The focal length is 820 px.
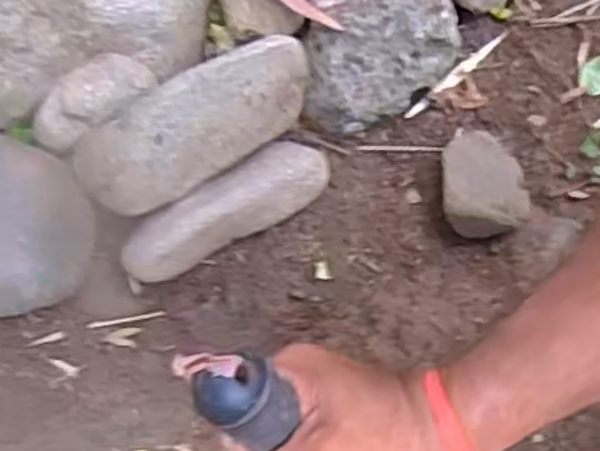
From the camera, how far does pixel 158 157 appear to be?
522mm

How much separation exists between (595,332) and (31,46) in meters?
0.385

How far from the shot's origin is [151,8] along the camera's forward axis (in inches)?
21.62

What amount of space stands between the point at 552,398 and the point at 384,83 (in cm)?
28.7

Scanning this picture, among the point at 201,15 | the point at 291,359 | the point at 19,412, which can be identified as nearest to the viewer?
the point at 291,359

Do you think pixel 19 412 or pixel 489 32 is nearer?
pixel 19 412

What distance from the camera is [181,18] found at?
1.847 feet

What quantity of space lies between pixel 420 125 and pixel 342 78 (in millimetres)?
78

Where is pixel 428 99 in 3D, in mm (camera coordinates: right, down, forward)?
(93, -91, 601)

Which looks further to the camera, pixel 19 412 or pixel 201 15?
pixel 201 15

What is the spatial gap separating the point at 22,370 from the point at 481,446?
0.303 metres

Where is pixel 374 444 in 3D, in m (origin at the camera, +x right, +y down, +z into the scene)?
(0.031, 0.092, 0.339)

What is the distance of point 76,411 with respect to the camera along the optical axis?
20.18 inches

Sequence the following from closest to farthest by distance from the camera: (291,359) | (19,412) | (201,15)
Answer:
(291,359) → (19,412) → (201,15)

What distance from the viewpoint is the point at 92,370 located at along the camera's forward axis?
0.520m

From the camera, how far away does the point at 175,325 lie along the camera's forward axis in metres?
0.537

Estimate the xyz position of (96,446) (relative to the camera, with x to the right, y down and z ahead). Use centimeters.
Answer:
(-12.6, 13.7, 50.6)

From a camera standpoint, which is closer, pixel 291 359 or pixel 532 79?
pixel 291 359

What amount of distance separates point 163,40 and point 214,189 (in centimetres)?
10.8

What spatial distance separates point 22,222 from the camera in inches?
19.25

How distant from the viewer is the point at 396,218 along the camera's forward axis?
57.7cm

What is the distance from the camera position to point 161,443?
50.9 centimetres
